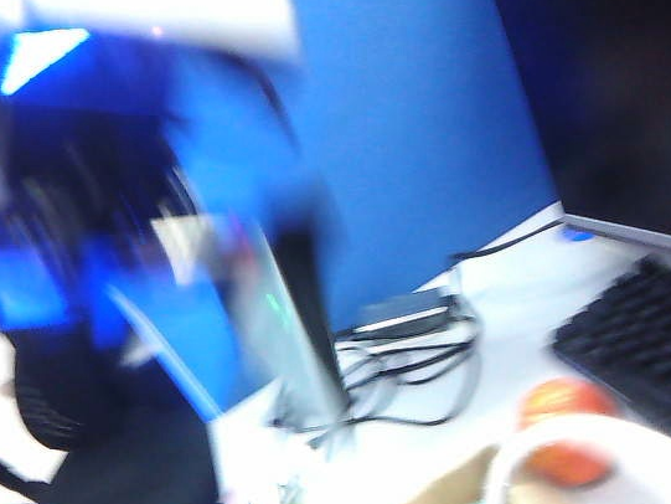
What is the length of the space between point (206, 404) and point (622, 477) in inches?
18.78

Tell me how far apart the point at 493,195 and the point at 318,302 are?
2.048 ft

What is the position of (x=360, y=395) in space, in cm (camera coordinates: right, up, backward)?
(2.8, -16.3, -63.6)

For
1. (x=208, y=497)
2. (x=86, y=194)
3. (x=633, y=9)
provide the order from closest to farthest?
(x=86, y=194), (x=633, y=9), (x=208, y=497)

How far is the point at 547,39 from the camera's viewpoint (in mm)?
389

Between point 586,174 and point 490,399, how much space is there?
0.770ft

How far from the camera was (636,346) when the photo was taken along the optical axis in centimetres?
47.2

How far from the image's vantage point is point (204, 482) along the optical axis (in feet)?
3.505

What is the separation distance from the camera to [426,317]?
0.655 meters

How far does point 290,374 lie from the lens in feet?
0.525

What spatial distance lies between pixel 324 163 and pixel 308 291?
1.651ft

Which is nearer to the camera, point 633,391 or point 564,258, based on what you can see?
point 633,391

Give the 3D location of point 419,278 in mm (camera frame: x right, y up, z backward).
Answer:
(113, -36, -756)

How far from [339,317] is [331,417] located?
1.907 ft

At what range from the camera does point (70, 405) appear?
131.0 cm

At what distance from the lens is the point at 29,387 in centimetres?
129.7

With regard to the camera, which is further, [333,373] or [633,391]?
[633,391]

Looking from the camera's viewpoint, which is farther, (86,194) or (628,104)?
(628,104)

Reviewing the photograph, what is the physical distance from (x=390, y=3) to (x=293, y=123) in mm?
168

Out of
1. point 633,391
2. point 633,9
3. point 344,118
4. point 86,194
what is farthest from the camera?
point 344,118

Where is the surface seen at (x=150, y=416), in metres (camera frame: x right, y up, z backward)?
(-0.439, -0.391, -1.338)

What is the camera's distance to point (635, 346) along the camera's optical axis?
47.3 centimetres

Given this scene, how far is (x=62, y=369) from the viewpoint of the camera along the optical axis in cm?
128.6
